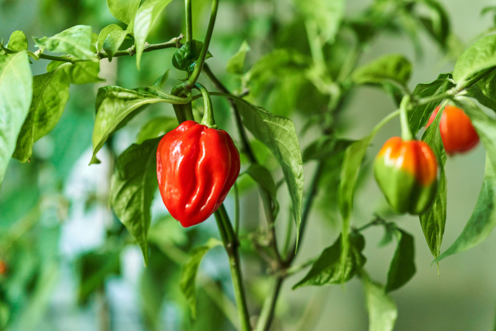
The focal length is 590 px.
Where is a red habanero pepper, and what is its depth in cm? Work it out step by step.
Pixel: (195, 171)
Edges: (186, 227), (202, 124)
Size in the image = sqrt((202 - 186)^2 + (227 - 124)^2) = 104 px
Actual size ≈ 4.6 cm
Distance = focal length * actual size / size in the image = 590 * 4.6 / 104 = 26.1 cm
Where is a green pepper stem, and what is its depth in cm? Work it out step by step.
Pixel: (207, 107)
Edges: (199, 83), (211, 127)
Size in the image = sqrt((211 - 199)^2 + (127 - 83)^2) = 46 px
Actual size ≈ 2.1 cm
Distance = focal length * actual size / size in the image = 590 * 2.1 / 46 = 26.9 cm
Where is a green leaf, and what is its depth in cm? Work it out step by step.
Pixel: (439, 202)
Edges: (434, 256), (439, 111)
Size in the image = sqrt((439 - 434)^2 + (256 - 111)^2) = 145 px
Actual size ≈ 6.3 cm
Distance = focal length * actual size / size in the image = 590 * 6.3 / 145 = 25.6 cm
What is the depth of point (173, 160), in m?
0.26
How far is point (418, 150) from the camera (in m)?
0.22
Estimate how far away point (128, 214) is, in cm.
29.5
